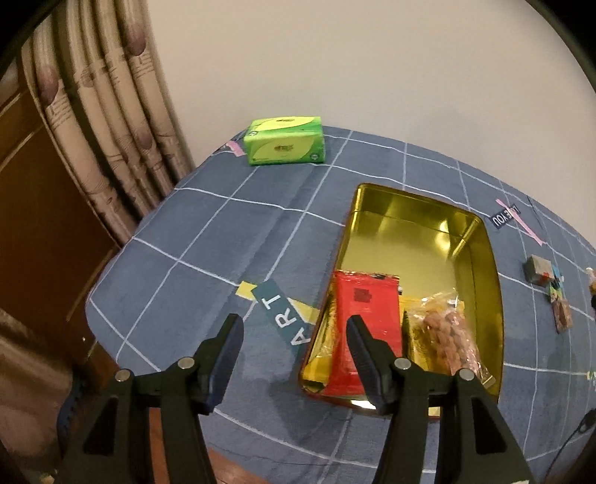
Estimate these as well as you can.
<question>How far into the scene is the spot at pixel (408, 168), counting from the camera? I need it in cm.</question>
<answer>36.1cm</answer>
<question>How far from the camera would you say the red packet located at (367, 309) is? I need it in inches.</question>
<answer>6.7in</answer>
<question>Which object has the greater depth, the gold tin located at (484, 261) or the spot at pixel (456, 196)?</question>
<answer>The spot at pixel (456, 196)</answer>
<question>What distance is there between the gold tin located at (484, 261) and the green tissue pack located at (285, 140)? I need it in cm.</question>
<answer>34.0cm</answer>
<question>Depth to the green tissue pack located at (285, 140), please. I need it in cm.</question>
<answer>34.3cm</answer>
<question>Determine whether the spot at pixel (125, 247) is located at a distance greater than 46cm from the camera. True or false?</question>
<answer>False</answer>
